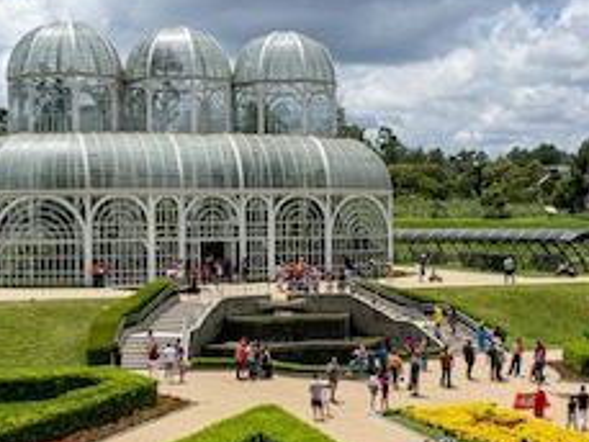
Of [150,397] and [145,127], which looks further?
[145,127]

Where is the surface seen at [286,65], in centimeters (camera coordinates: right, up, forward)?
(-56, 967, 6362)

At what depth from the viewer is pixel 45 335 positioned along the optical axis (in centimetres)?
3989

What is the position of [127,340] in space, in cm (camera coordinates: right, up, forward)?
(-654, -466, 3935)

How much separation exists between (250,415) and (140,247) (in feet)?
98.3

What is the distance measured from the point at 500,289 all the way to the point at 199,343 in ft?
50.3

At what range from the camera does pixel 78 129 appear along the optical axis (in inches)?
2308

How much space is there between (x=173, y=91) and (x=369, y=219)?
560 inches

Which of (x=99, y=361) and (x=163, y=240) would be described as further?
(x=163, y=240)

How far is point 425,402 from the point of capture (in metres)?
33.5

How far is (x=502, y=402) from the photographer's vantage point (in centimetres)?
3384

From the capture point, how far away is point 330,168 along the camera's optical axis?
60.0m

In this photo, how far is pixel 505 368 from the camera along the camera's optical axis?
4072cm

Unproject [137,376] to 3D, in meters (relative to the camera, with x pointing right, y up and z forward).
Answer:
(-4.96, -4.89, 31.81)

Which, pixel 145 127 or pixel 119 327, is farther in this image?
pixel 145 127

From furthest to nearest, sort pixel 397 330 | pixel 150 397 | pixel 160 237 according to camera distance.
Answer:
pixel 160 237
pixel 397 330
pixel 150 397

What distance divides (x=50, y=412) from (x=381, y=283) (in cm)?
2881

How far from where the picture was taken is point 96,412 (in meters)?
28.2

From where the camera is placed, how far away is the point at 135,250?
179 ft

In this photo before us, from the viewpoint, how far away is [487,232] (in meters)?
72.1

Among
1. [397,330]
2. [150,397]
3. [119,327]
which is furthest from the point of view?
[397,330]

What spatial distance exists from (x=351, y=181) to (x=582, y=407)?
32.4 meters

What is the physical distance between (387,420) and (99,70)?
35.4 metres
